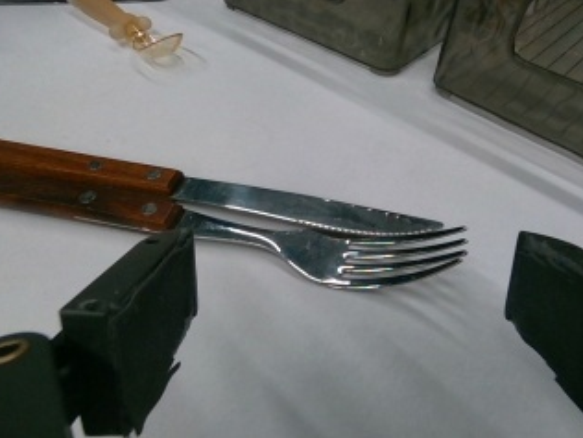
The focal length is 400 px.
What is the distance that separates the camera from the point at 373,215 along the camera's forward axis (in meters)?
0.154

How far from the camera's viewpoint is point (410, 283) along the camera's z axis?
13.8cm

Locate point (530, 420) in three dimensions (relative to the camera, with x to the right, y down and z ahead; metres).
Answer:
(0.067, 0.056, 0.108)

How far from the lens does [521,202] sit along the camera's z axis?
0.525ft

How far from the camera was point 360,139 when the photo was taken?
19.0 cm

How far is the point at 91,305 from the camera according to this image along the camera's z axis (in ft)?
0.209

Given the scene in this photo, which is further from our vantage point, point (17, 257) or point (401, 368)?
point (17, 257)

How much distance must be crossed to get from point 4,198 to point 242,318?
11.1cm

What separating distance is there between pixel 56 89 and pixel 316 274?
18.8 cm

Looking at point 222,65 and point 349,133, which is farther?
point 222,65

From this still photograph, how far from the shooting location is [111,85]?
0.228 metres

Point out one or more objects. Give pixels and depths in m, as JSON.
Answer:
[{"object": "fork", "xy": [318, 250], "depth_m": 0.146}, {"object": "knife", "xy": [198, 191], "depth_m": 0.164}]

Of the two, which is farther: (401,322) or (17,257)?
(17,257)

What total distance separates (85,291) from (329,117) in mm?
157

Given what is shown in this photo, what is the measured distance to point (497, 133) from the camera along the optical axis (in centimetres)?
18.9

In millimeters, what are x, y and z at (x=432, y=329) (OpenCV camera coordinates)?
(46, 36, 127)

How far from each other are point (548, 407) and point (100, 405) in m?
0.115

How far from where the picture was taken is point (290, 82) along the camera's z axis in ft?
0.734
